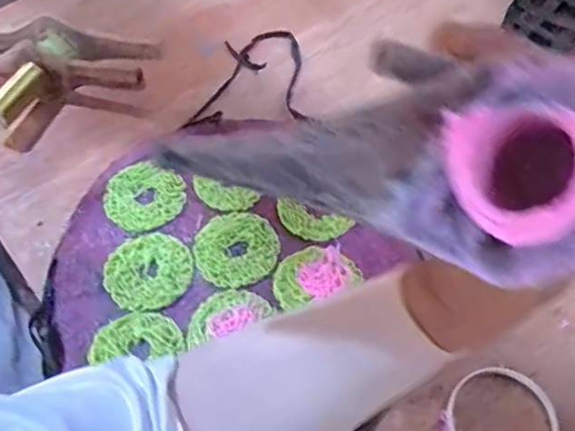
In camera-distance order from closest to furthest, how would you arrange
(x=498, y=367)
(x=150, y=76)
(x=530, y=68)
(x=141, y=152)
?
(x=530, y=68) < (x=498, y=367) < (x=141, y=152) < (x=150, y=76)

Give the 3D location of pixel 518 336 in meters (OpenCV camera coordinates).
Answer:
(0.207, 0.108, 0.531)

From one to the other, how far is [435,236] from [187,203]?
461mm

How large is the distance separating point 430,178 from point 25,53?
0.633 m

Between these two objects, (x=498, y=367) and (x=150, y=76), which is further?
(x=150, y=76)

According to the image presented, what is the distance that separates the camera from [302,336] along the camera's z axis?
310 millimetres

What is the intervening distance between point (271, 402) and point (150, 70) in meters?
0.521

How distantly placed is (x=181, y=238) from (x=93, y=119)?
0.222m

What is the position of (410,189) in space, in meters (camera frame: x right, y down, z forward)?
(0.041, -0.009, 0.198)

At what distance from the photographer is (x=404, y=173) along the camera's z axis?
198mm

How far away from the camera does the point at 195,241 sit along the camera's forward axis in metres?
0.597

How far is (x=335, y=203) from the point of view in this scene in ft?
0.699

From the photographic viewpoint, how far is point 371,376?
28.7 cm

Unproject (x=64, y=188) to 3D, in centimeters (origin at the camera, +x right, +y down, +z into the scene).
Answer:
(-23.6, -2.8, 65.9)

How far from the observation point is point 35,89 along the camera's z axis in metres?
0.711

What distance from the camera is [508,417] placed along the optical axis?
19.44 inches

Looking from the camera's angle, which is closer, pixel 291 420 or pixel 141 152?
pixel 291 420

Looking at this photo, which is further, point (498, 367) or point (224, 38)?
point (224, 38)

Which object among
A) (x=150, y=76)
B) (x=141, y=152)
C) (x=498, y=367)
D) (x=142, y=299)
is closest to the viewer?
(x=498, y=367)

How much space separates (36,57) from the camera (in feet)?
2.308

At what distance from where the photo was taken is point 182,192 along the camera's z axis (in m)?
0.636

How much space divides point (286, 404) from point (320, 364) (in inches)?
1.16

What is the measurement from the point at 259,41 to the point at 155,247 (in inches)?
12.99
